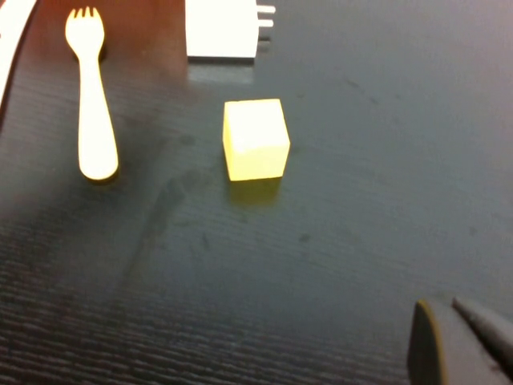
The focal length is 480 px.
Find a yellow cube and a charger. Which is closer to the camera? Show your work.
Yellow cube: pixel (255, 135), depth ~ 29.4 cm
Charger: pixel (221, 27), depth ~ 35.5 cm
Comparison: 29.4 < 35.5
Closer: yellow cube
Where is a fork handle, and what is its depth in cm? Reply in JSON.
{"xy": [98, 164], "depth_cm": 30.2}
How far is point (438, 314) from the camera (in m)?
0.10
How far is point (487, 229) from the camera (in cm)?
32.3
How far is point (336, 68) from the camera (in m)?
0.38
